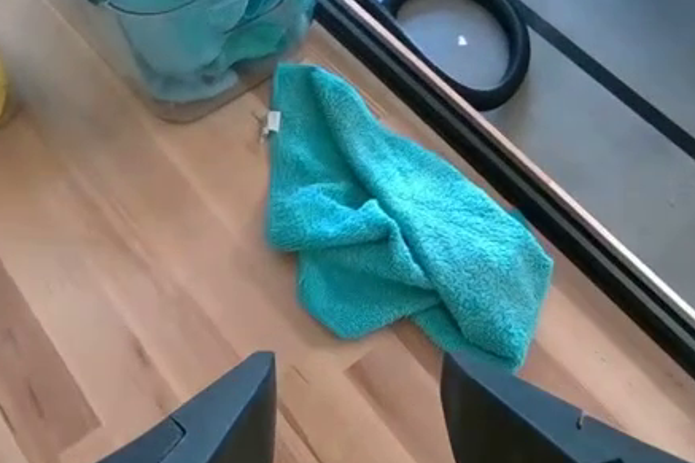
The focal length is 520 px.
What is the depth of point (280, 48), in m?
0.42
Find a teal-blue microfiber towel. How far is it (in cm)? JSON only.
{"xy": [412, 250], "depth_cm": 33.8}
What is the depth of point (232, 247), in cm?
36.1
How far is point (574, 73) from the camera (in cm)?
167.0
